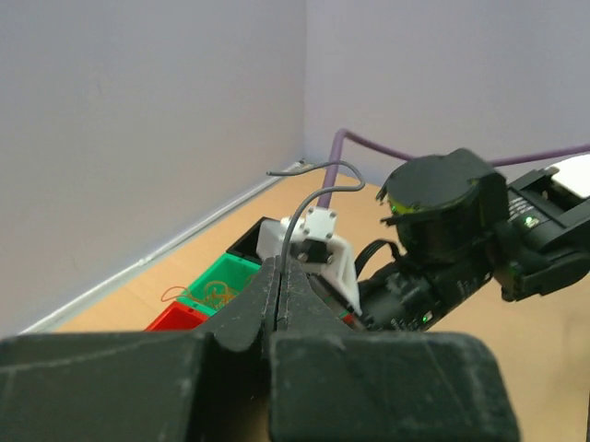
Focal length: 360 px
### What is the depth value of the surface at x=229, y=30?
Options: 68.5 cm | 33.3 cm | 16.2 cm | 7.8 cm
68.5 cm

### Which is more close to camera, the surface at x=354, y=89 or the surface at x=565, y=97?
Options: the surface at x=354, y=89 | the surface at x=565, y=97
the surface at x=565, y=97

### When you look at this picture and think about how far things are from the camera, which would you say is nearer, the surface at x=483, y=219 or the surface at x=100, y=37?
Options: the surface at x=100, y=37 | the surface at x=483, y=219
the surface at x=483, y=219

### Need depth of the surface at x=89, y=330 from the camera.
Options: 57.0 cm | 105.1 cm
57.0 cm

